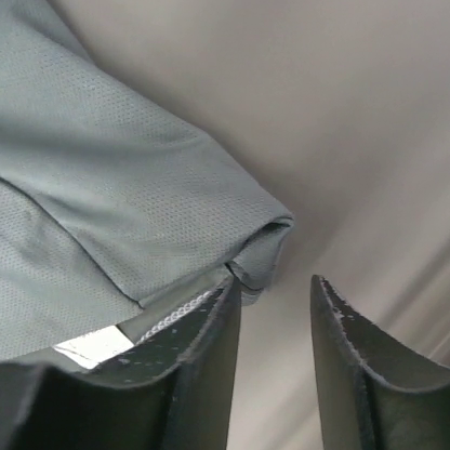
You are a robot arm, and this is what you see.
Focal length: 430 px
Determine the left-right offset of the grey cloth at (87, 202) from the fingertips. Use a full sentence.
The left-right offset of the grey cloth at (87, 202) with respect to the end effector is 0.071 meters to the left.
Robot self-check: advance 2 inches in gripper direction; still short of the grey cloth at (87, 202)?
No
